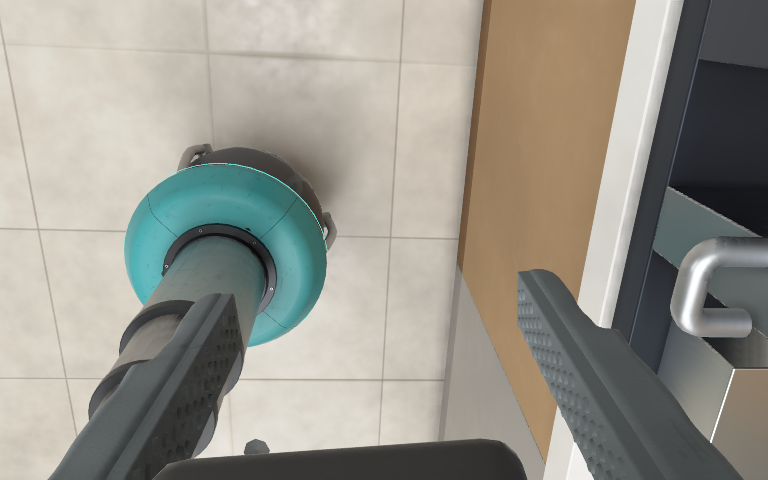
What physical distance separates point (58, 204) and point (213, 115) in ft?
1.409

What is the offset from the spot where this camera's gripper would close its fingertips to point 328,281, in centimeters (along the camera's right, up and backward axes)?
(-13.9, -8.6, -128.8)

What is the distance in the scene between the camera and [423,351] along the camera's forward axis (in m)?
1.550

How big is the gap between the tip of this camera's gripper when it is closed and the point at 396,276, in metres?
1.297

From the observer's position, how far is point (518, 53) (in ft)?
3.191

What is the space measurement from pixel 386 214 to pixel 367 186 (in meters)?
0.085

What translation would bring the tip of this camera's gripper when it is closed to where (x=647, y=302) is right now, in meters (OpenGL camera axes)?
(0.208, -0.029, -0.281)

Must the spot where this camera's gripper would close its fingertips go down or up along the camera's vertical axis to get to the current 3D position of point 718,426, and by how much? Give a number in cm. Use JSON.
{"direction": "down", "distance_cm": 11.0}

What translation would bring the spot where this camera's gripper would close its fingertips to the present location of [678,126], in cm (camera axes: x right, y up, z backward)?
(20.7, 9.9, -23.2)

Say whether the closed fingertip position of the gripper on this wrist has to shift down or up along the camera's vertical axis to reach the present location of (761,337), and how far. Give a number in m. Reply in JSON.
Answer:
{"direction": "down", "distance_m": 0.052}

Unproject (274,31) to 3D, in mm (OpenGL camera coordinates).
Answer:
(-235, 447, -1228)

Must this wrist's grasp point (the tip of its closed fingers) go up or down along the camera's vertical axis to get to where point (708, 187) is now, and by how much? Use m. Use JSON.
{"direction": "up", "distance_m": 0.058}

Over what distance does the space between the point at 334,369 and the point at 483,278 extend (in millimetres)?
576

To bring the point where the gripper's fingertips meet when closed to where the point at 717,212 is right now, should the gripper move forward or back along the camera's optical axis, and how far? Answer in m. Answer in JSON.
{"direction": "forward", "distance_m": 0.191}

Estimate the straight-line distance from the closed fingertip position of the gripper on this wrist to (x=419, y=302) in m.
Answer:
1.337

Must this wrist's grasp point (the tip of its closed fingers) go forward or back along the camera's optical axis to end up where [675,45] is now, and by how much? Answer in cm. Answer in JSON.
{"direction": "forward", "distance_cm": 23.8}

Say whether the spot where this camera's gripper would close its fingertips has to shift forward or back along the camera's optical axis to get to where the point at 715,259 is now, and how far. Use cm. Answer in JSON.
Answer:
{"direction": "forward", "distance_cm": 12.9}

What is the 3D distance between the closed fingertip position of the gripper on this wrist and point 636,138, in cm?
34.6

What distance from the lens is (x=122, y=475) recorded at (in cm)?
9.5

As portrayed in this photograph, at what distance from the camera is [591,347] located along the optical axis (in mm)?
120
